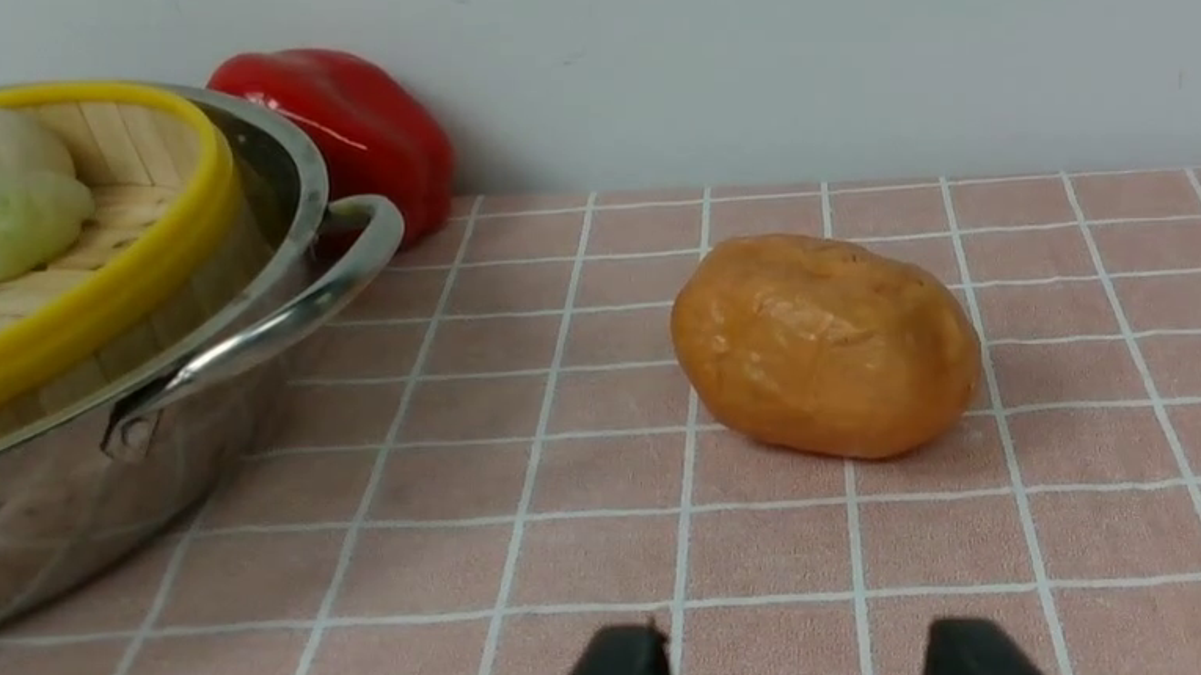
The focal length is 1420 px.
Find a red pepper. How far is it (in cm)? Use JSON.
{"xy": [375, 132], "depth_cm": 52.4}
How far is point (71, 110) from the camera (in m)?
0.499
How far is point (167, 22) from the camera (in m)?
0.557
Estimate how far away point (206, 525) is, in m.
0.417
